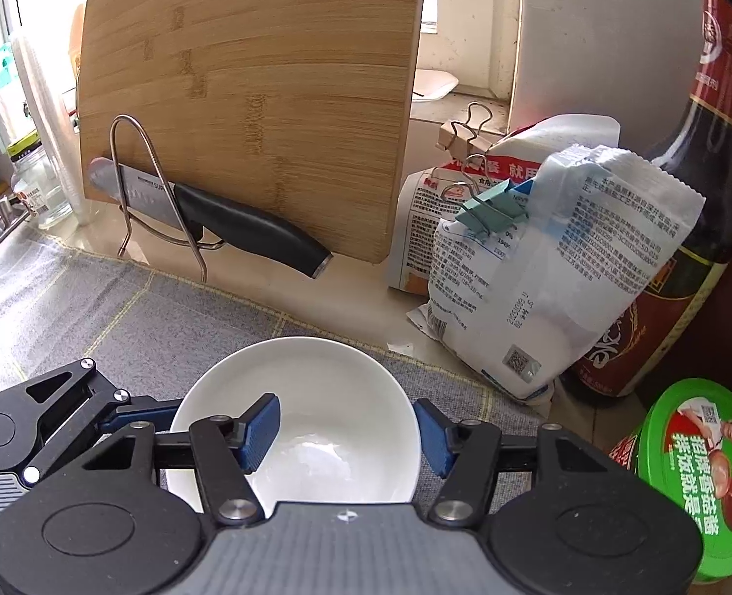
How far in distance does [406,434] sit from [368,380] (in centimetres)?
3.3

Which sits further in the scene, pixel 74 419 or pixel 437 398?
pixel 437 398

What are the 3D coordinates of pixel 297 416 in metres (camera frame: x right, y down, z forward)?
(-0.034, 0.059, 0.172)

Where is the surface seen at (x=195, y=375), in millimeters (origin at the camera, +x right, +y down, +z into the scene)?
(-114, 52, 223)

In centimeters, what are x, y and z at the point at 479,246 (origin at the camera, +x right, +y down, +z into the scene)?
(5.9, -2.7, 18.4)

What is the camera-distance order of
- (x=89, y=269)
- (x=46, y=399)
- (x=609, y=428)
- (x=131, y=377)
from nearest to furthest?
(x=46, y=399), (x=609, y=428), (x=131, y=377), (x=89, y=269)

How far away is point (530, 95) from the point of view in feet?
0.645

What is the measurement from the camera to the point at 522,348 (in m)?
0.179

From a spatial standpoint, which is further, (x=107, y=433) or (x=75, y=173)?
(x=75, y=173)

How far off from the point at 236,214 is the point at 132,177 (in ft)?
0.433

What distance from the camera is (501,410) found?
19.6 centimetres

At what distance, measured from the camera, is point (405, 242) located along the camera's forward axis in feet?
0.799

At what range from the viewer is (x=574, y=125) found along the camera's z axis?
6.68 inches

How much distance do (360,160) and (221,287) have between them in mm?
156

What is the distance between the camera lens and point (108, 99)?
0.790ft

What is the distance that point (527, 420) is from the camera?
190 millimetres

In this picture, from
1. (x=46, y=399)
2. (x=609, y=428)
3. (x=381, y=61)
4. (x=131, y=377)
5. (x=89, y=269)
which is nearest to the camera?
(x=46, y=399)

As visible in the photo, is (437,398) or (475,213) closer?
(475,213)

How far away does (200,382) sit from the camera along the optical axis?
0.150 metres

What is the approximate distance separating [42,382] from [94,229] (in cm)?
34.3

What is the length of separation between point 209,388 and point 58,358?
21.0 centimetres

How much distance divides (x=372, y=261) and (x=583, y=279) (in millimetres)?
122

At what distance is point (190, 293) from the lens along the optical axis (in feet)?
0.899
